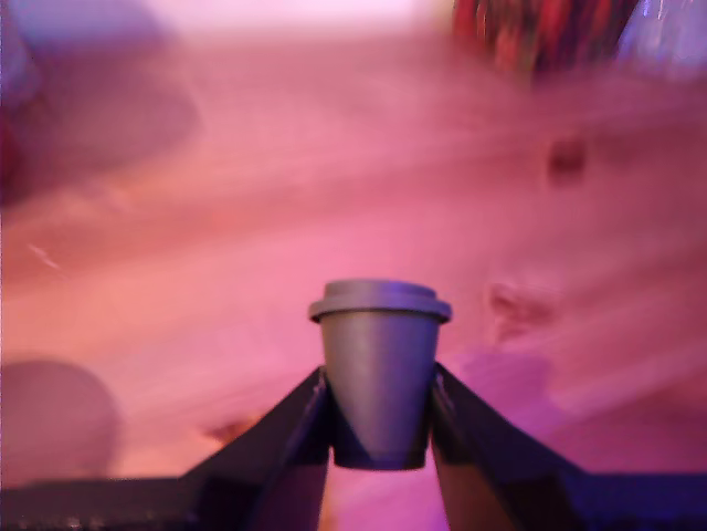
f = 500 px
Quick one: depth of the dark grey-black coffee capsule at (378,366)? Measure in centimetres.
10.8
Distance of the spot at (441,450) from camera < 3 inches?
no
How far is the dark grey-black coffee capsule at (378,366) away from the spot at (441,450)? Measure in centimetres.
2.2
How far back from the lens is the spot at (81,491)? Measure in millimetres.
55
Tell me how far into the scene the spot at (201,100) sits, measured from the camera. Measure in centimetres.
36.2
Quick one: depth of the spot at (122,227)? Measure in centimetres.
27.2
